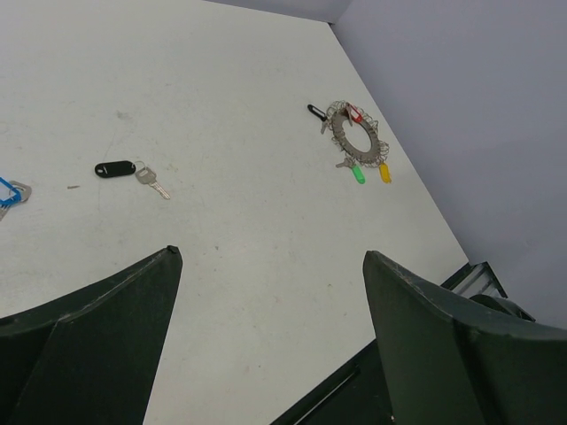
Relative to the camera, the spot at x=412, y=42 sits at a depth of 81.5 centimeters.
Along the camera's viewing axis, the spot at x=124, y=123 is 46.7 centimeters out.
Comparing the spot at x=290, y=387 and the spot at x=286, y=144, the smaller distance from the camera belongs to the spot at x=290, y=387.
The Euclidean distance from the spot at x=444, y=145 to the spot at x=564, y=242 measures 31.4 centimeters.
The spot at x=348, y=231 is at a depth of 61.4 centimeters.
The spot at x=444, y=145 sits 82.0 centimeters from the camera.
